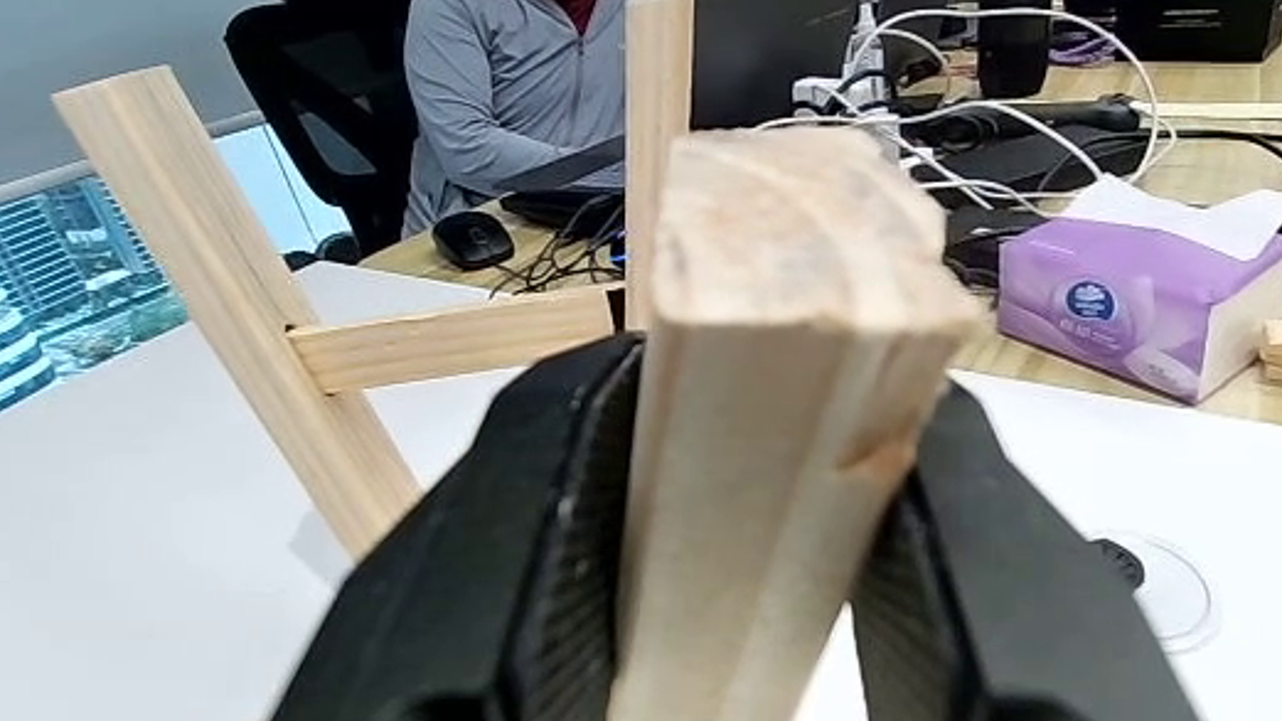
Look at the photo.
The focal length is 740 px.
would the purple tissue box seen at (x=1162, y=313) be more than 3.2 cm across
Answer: yes
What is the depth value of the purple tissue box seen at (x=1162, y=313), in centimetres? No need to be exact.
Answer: about 37 cm
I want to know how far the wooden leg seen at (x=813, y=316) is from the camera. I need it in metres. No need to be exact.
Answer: about 0.06 m
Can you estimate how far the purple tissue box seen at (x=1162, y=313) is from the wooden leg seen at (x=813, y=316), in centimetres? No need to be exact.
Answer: about 37 cm
